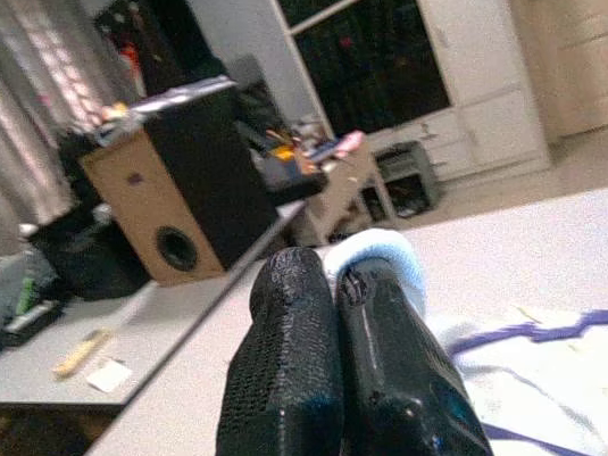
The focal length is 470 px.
Distance of the point at column 113, row 431 from camera < 90 cm?
Yes
So how far away from us is the point at column 591, row 411 in this picture, in centimeters?
34.8 cm
Depth check: is the point at column 509, row 325 in front of the point at column 111, row 160 from the camera's point of view?
Yes
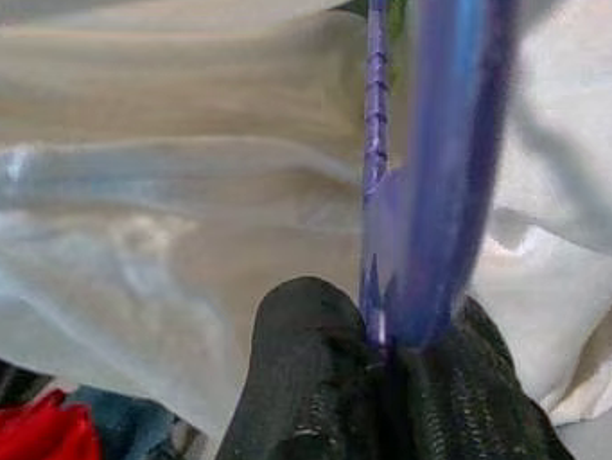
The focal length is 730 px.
Distance of the point at column 410, row 378 from camera < 20 cm?
Yes
So how far away from us is the point at column 367, row 408 in this picture, in centimeters?
6.8 cm
Depth check: is the point at column 155, row 444 in front of the point at column 480, row 446 from the camera's point of view?
No
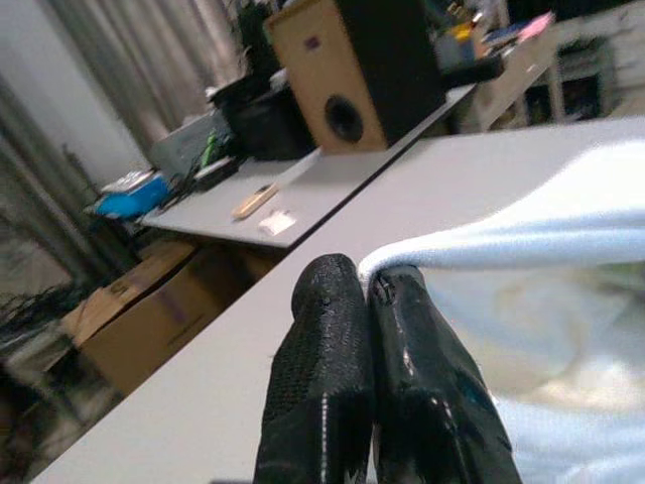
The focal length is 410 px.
Distance of the point at column 482, row 254 from camera < 4 cm?
No
So how far away from us is the point at column 427, row 265 in this picture, in centimeters?
8.9 cm
Depth check: is the point at column 374, row 187 in front of the point at column 409, row 279 from the camera's point of view?
No
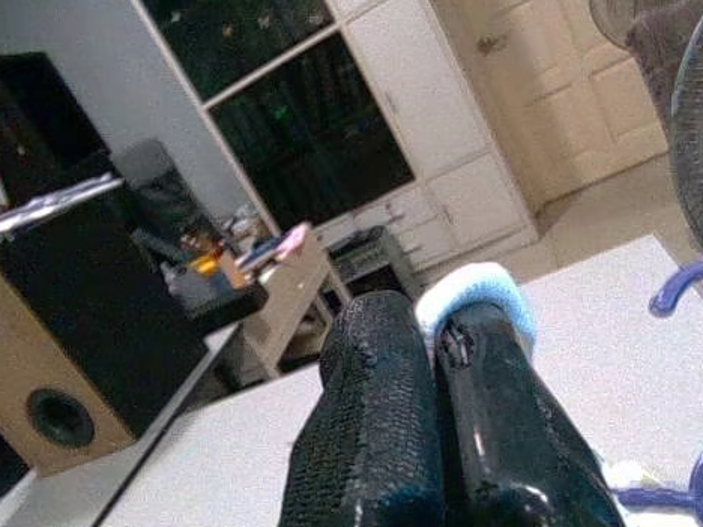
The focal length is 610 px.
Distance of the point at column 356, row 308 from camera < 10 cm?
Yes
So how far away from us is the point at column 107, row 449 in this picture, in centimeters?
95.8 cm
Depth check: is the point at column 129, row 457 in front of the point at column 404, row 424 from the camera's point of view?
No
